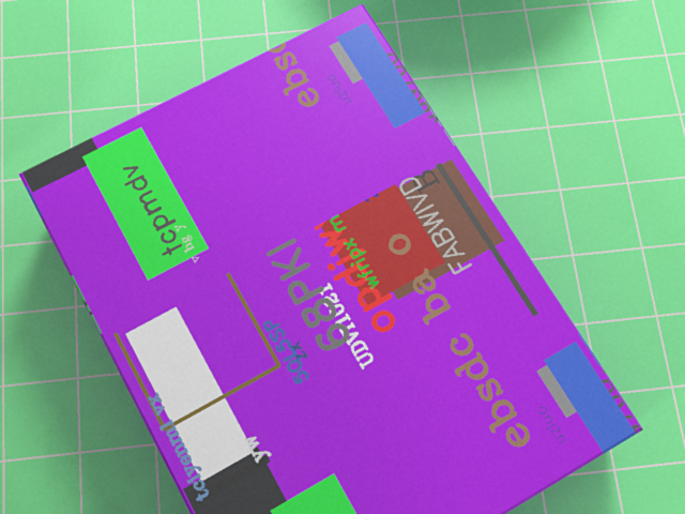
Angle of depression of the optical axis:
72 deg
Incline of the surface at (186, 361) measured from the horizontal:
0 deg
